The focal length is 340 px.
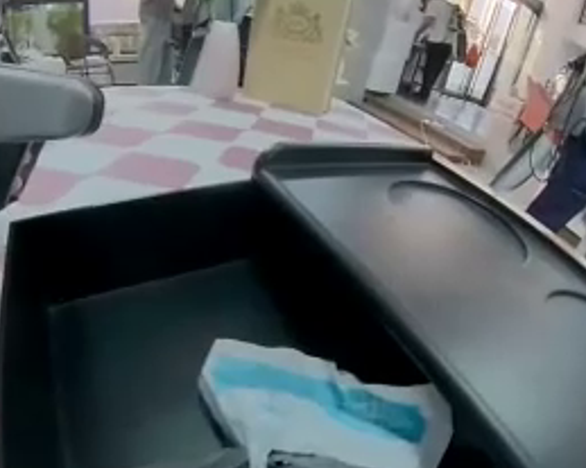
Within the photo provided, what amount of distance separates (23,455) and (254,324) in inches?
4.73

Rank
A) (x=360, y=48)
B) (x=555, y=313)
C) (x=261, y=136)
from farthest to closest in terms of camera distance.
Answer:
(x=360, y=48), (x=261, y=136), (x=555, y=313)

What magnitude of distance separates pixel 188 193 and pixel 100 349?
90mm

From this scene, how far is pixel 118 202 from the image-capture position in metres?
0.151

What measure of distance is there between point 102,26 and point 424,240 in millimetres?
4608

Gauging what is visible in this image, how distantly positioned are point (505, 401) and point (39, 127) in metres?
0.191

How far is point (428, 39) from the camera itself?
434.9 cm

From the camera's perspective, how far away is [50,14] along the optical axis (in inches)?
120.35

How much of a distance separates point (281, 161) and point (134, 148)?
9.59 inches

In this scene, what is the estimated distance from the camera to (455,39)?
4.254 metres

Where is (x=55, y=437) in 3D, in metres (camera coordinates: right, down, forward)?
(-0.092, 0.078, 0.099)

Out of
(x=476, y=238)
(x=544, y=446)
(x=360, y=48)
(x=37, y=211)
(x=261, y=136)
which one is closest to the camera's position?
(x=544, y=446)

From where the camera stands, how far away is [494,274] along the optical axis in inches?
5.56

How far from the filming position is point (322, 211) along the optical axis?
15.3 centimetres

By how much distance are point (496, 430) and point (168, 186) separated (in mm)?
287

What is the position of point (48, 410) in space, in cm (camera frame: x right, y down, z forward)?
(-9.6, 6.8, 10.3)

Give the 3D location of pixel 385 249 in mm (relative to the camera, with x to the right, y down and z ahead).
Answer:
(38, 6, 138)

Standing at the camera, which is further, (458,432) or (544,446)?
(458,432)

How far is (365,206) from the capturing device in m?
0.166

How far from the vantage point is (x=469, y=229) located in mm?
173

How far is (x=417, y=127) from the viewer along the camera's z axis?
4051mm

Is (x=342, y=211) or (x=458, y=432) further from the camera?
(x=342, y=211)

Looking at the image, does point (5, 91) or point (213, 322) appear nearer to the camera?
point (5, 91)
